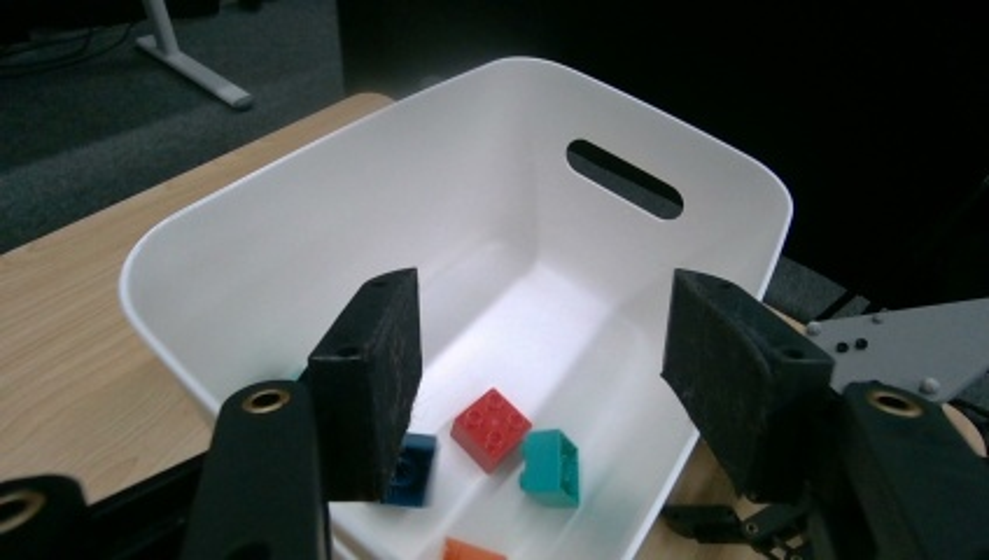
Q1. width of the teal block at pixel column 551, row 465?
A1. ~0.028m

Q2. Let's figure out how wide the red studded block at pixel column 491, row 428 is.
A2. ~0.033m

Q3. Quick one: the red studded block at pixel column 491, row 428 or the white bin, which is farther out from the camera?
A3. the red studded block

